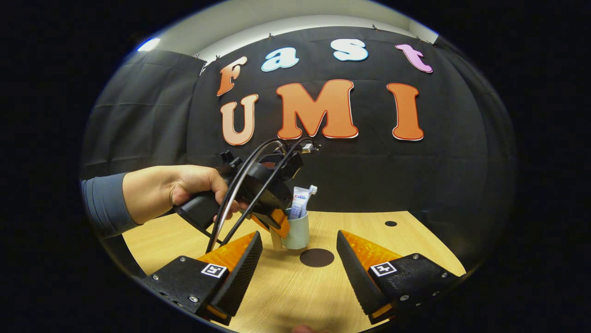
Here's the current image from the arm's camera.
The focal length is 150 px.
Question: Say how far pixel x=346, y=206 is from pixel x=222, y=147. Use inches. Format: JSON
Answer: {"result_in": 31.1}

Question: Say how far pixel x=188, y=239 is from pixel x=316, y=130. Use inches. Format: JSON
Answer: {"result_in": 28.6}

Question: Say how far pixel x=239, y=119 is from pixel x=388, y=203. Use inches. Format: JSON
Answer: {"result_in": 35.0}

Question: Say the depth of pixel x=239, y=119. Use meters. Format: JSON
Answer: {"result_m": 0.719}

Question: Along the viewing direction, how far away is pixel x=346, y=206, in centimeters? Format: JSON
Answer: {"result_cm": 64.0}

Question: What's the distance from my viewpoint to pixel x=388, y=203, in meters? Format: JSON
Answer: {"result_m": 0.564}

